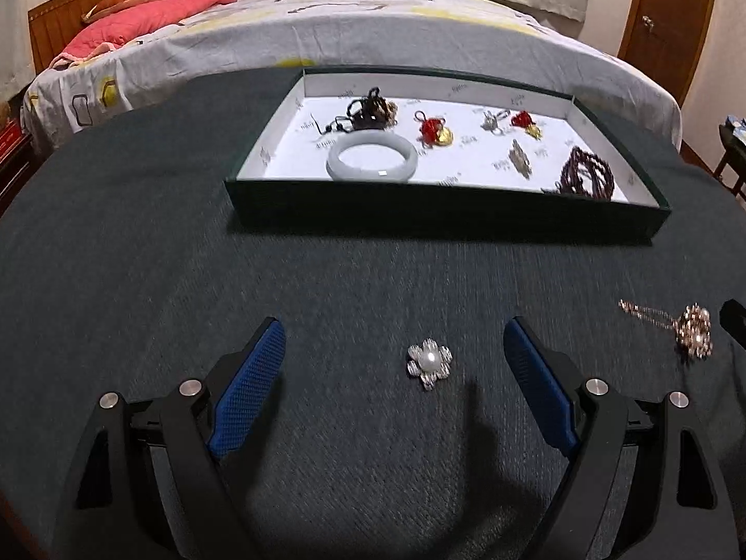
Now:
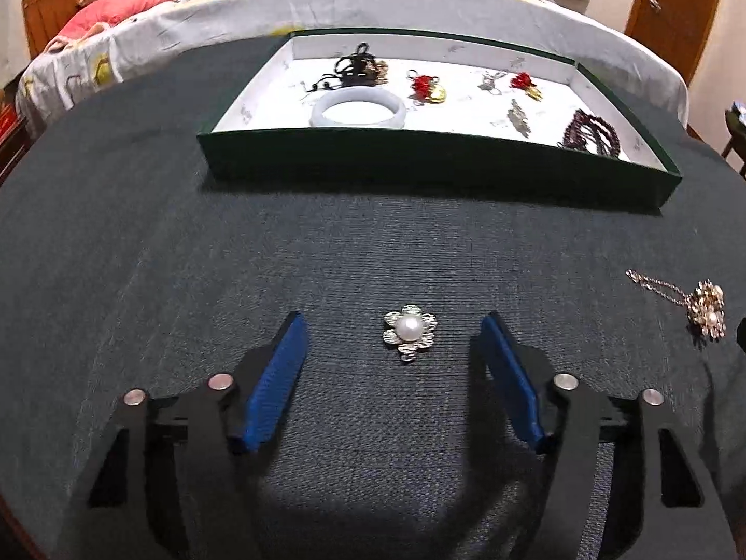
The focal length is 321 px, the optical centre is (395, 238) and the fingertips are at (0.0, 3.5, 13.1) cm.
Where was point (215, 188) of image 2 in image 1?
[241, 230]
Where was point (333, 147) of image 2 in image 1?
[354, 198]
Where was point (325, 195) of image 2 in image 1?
[346, 241]
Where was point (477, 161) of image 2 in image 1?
[484, 209]
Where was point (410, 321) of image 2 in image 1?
[429, 354]
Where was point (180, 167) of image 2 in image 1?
[203, 207]
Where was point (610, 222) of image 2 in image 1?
[604, 257]
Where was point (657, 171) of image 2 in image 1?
[647, 208]
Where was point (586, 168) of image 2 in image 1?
[581, 209]
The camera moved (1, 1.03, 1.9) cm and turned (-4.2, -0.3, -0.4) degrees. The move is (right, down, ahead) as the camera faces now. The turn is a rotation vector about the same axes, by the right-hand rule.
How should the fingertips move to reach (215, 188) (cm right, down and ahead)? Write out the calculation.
In image 1: (241, 230)
Lens distortion: too large to triangulate
Depth ~ 16.9 cm
Right of the camera ~ -10.8 cm
Down from the camera ~ -3.0 cm
Offset = (right, down, depth) - fingertips = (-10.8, -3.0, 16.9) - (0.0, 3.5, 13.1) = (-10.8, -6.5, 3.8) cm
Between the fingers? no
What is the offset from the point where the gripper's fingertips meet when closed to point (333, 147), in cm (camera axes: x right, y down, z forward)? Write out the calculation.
In image 1: (354, 198)
Lens distortion: too large to triangulate
Depth ~ 15.6 cm
Right of the camera ~ -3.2 cm
Down from the camera ~ -4.6 cm
Offset = (right, down, depth) - fingertips = (-3.2, -4.6, 15.6) - (0.0, 3.5, 13.1) = (-3.2, -8.1, 2.5) cm
Between the fingers? no
